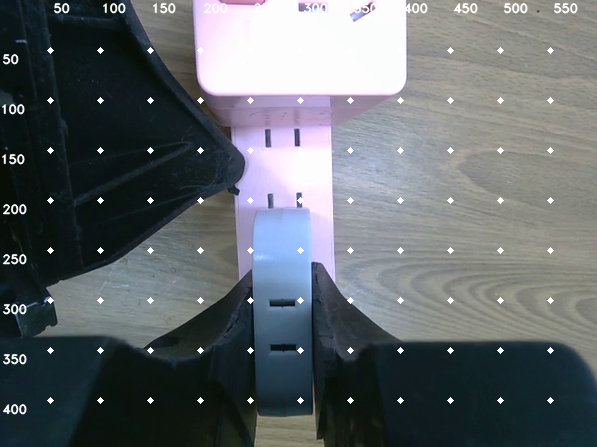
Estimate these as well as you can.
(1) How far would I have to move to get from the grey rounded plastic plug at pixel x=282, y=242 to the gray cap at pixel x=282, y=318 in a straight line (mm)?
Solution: 21 millimeters
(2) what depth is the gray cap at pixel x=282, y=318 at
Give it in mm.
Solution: 104 millimeters
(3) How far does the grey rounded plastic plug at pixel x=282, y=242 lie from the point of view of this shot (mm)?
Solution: 105 millimeters
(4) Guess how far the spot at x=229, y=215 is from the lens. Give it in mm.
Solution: 180 millimeters
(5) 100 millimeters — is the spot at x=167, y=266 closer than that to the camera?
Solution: No
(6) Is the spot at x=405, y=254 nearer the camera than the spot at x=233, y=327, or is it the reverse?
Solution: The spot at x=233, y=327
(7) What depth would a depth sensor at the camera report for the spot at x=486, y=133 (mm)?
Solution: 191 millimeters
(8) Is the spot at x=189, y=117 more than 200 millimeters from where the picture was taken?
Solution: No
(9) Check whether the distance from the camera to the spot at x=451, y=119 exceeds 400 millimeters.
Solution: No
